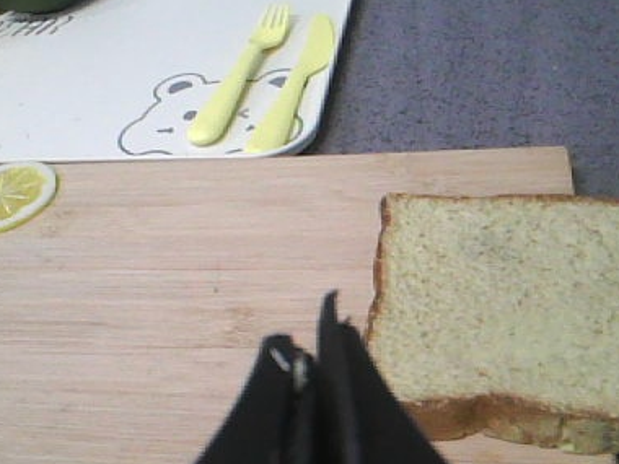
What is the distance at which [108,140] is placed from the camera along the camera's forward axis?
1.596 feet

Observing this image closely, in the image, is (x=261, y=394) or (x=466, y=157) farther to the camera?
(x=466, y=157)

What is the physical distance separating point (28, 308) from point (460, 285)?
0.19m

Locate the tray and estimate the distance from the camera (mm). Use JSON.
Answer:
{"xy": [106, 70], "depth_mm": 558}

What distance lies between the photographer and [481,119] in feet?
1.45

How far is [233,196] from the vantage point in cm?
40.0

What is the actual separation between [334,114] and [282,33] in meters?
0.10

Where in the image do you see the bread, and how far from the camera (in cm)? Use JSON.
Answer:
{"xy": [570, 316], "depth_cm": 29.3}

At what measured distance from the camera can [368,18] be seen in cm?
55.5

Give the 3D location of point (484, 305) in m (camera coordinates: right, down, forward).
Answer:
(0.067, 0.028, 0.306)

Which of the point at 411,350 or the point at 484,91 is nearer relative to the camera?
the point at 411,350

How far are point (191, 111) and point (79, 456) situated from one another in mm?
247

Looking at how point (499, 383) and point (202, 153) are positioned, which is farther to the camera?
point (202, 153)

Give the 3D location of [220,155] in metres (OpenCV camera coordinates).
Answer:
(-0.050, -0.043, 0.447)

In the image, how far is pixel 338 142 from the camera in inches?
17.67

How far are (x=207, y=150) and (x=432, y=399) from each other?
0.747 ft

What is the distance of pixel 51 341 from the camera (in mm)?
349

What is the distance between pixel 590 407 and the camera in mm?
264

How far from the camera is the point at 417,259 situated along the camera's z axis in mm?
330
